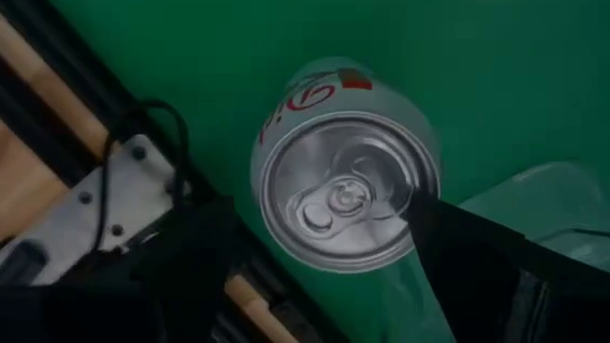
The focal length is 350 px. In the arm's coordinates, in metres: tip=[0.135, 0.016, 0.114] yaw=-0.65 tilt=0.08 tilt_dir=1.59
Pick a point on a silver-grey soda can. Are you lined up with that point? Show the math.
Silver-grey soda can: pixel (345, 191)
Spot straight below the gripper: (320, 210)
Offset right in the image ≈ 0.007 m
Offset up in the image ≈ 0.007 m
Image right, in the arm's axes = (cos(yaw), sin(yaw)) = (cos(-0.65), sin(-0.65)) = (0.796, -0.605)
Image up, in the arm's axes = (-sin(yaw), cos(yaw)) = (0.605, 0.796)
Move = offset right × image right + offset up × image up = 0.007 × (0.796, -0.605) + 0.007 × (0.605, 0.796) = (0.010, 0.001) m
Goal = tip + move = (0.135, 0.016) + (0.010, 0.001) = (0.145, 0.017) m
Length of the move = √(0.010² + 0.001²) = 0.010 m
Lined up (within 0.02 m)? 0.010 < 0.02, so yes
